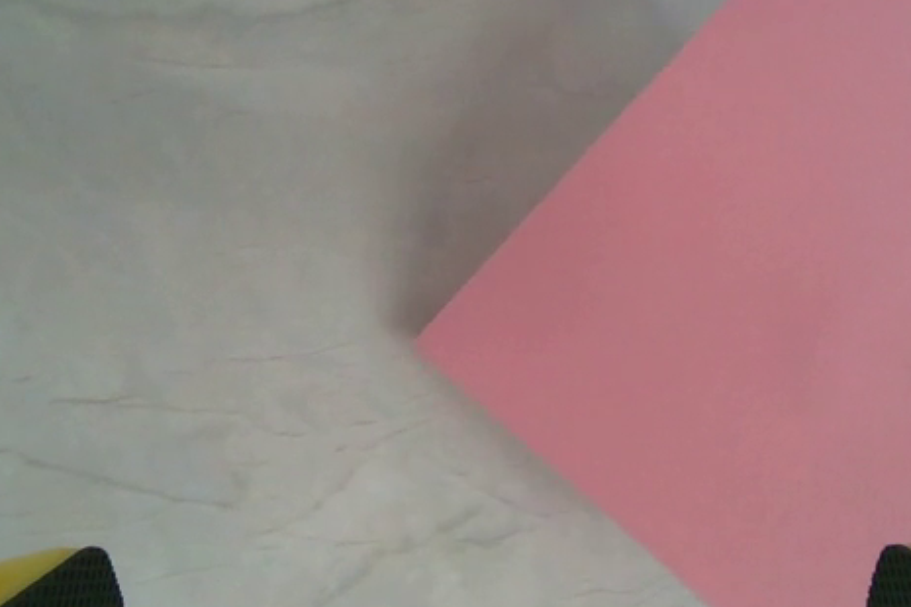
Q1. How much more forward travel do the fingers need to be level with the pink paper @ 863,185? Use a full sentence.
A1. Counting only the direction the gripper points, the pink paper @ 863,185 is ahead of the jaw tips by 0.132m.

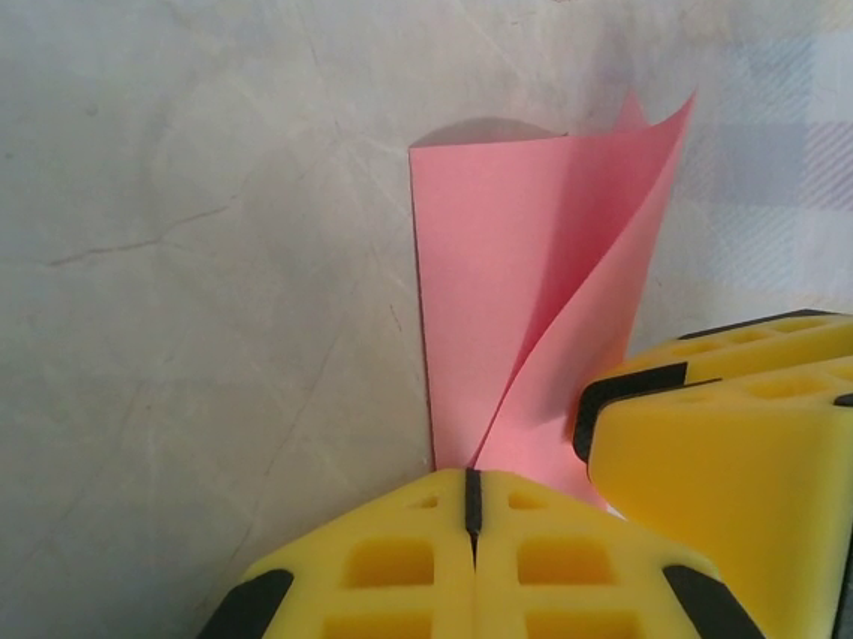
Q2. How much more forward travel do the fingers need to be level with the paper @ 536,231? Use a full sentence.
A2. Counting only the direction the gripper points, the paper @ 536,231 is ahead of the jaw tips by 0.032m.

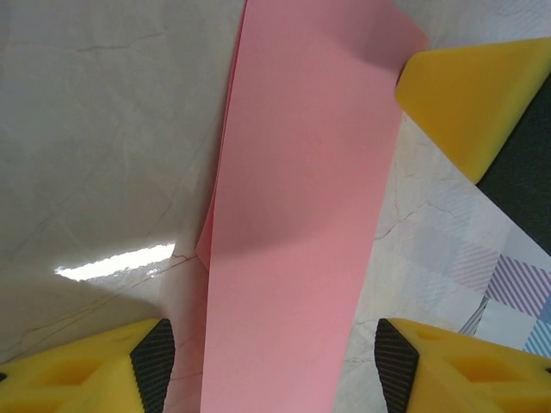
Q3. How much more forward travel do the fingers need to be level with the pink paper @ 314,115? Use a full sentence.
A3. Counting only the direction the gripper points, the pink paper @ 314,115 is ahead of the jaw tips by 0.043m.

